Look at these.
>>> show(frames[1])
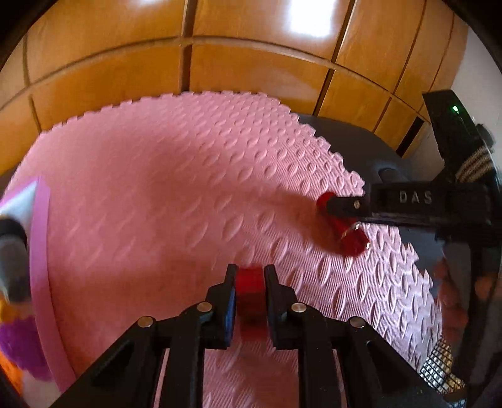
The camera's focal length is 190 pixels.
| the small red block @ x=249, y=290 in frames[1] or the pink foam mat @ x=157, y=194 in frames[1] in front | the small red block |
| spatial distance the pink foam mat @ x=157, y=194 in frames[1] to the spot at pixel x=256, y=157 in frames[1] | 126 millimetres |
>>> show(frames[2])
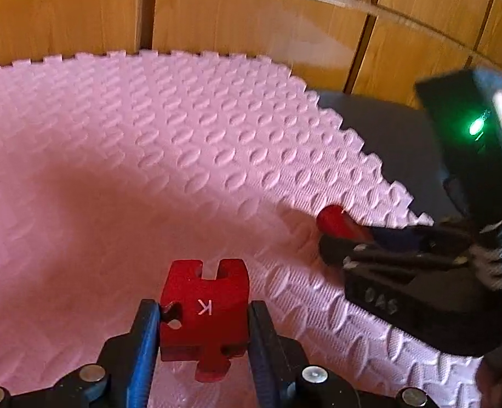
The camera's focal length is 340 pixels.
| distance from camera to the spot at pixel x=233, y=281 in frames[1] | 100 millimetres |
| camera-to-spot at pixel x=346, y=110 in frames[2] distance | 508 millimetres |
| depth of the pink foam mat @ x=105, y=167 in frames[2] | 245 millimetres |
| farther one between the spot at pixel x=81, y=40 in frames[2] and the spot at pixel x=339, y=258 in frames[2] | the spot at pixel x=81, y=40 in frames[2] |
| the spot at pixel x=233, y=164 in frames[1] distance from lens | 217 millimetres |
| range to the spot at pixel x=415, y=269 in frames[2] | 143 millimetres |
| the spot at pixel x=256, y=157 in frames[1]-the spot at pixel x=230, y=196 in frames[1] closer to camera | the spot at pixel x=230, y=196 in frames[1] |
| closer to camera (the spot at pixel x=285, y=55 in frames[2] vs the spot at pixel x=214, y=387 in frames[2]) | the spot at pixel x=214, y=387 in frames[2] |
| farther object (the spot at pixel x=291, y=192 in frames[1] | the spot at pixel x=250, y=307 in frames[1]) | the spot at pixel x=291, y=192 in frames[1] |
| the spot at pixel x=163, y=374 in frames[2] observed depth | 146 millimetres |
